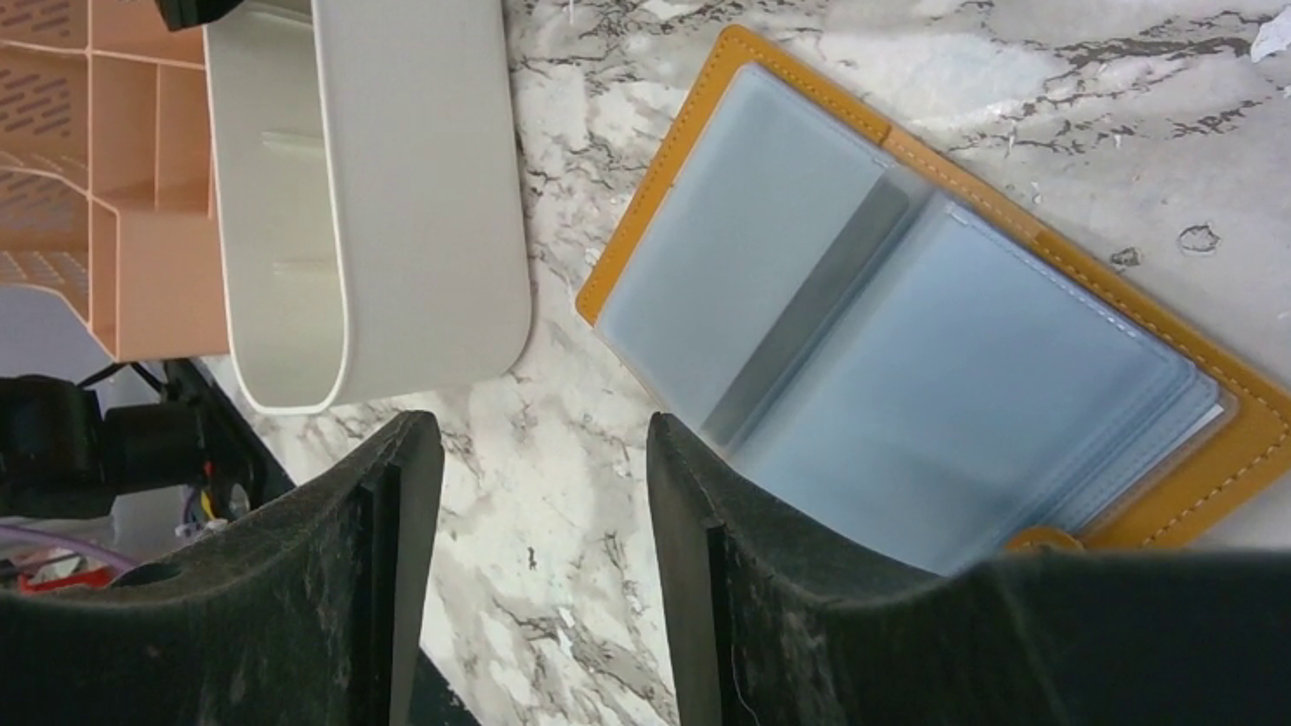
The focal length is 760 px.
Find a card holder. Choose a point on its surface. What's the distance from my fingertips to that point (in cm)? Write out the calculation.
Where the fingertips would meet: at (540, 427), depth: about 14.9 cm
Card holder: at (1097, 429), depth: about 14.7 cm
Forward = object depth - fingertip depth = 14.7 - 14.9 = -0.2 cm
Right of the fingertips: about 11.0 cm
Down from the fingertips: about 0.1 cm
Distance = sqrt(forward^2 + right^2 + down^2) = sqrt((-0.2)^2 + 11.0^2 + 0.1^2) = 11.0 cm
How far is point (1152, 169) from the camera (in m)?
0.15
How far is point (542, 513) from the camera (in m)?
0.29
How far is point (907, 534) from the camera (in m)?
0.17
